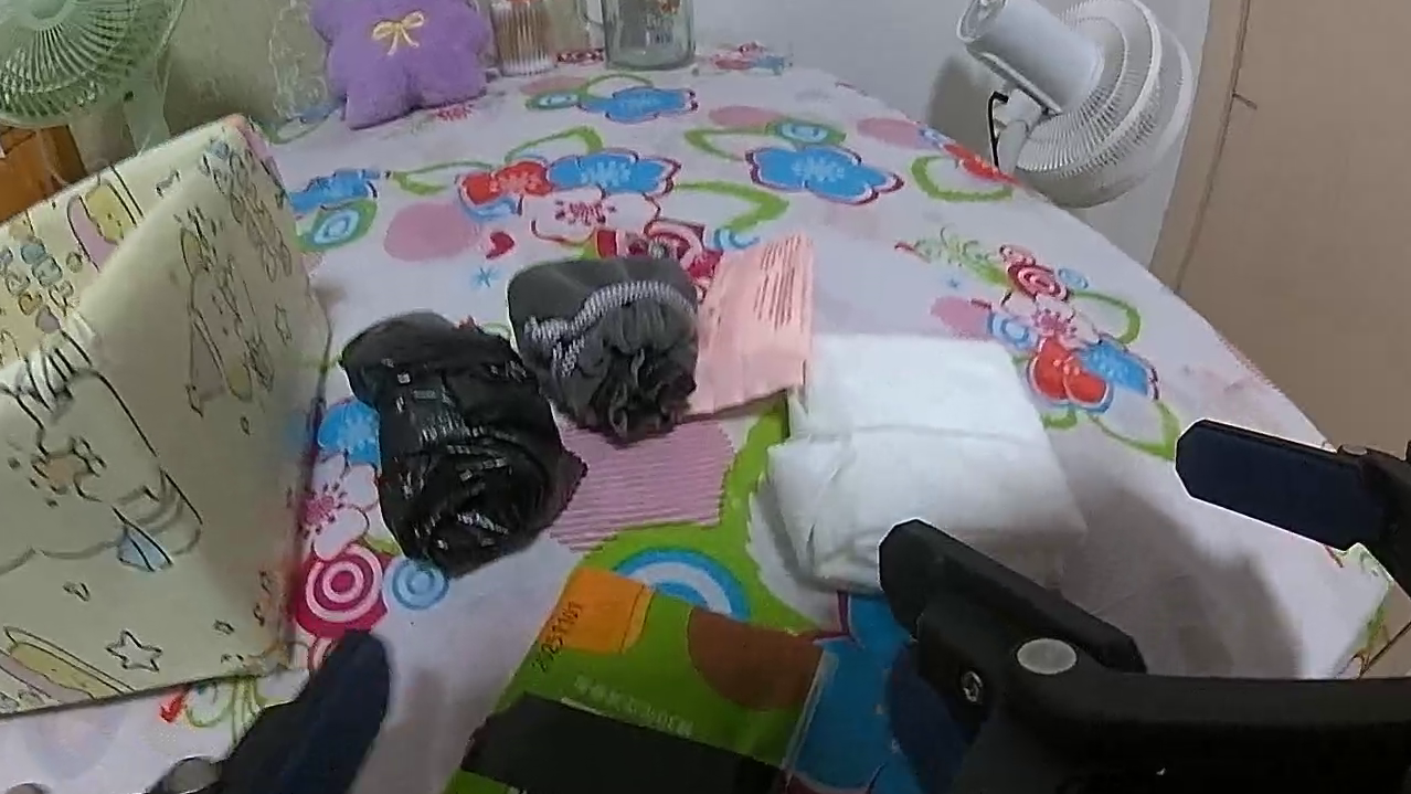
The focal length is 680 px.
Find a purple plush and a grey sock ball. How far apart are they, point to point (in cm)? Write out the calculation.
Purple plush: pixel (400, 1), depth ≈ 43.9 cm
Grey sock ball: pixel (615, 347), depth ≈ 18.3 cm
Offset in the image plane ≈ 38.3 cm
Depth offset = 43.9 − 18.3 = 25.6 cm
Distance = √(offset in the image plane² + depth offset²) = √(38.3² + 25.6²) = 46.1 cm
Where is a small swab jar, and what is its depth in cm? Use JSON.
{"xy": [521, 29], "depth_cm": 51.4}
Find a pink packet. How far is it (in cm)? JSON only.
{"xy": [754, 319], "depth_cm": 20.8}
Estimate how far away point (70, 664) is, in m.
0.12
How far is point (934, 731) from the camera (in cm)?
7.8
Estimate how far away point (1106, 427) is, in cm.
18.6
